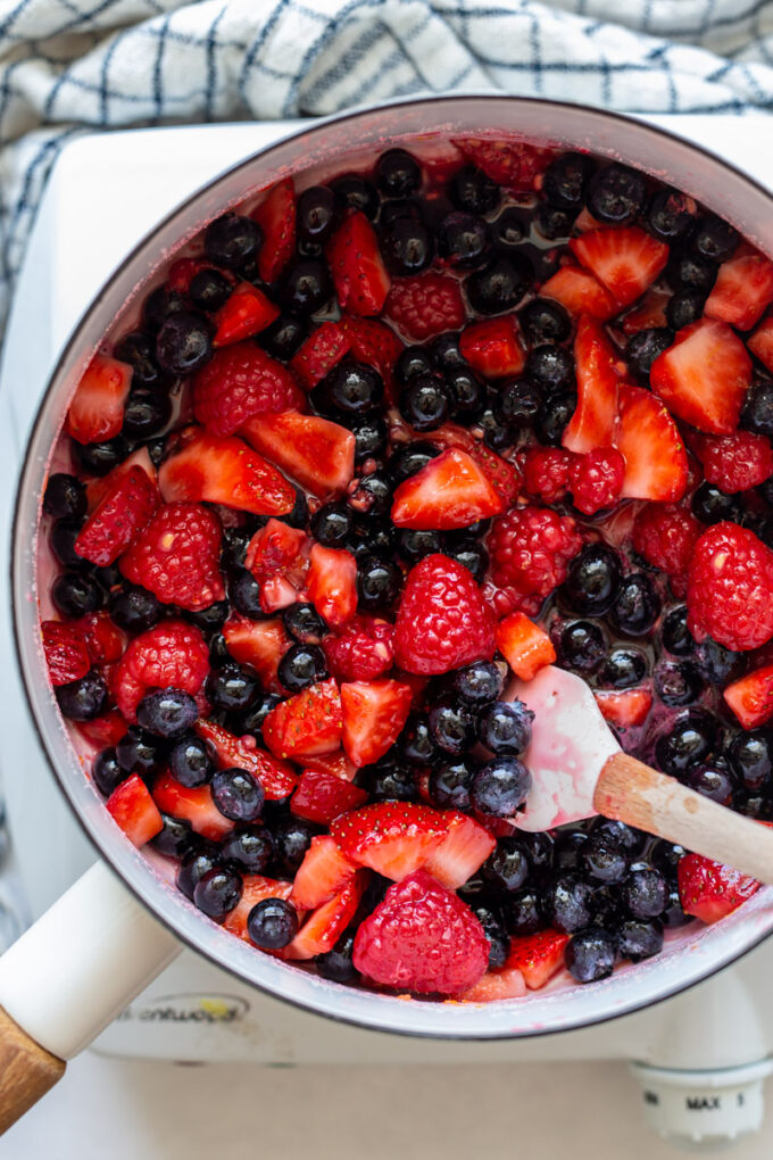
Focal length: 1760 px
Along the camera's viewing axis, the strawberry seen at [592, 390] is 36.1 cm out.
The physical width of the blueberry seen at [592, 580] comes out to 1.5 cm.
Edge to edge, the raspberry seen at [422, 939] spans 2.5 cm.
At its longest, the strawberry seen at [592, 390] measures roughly 2.7 cm.
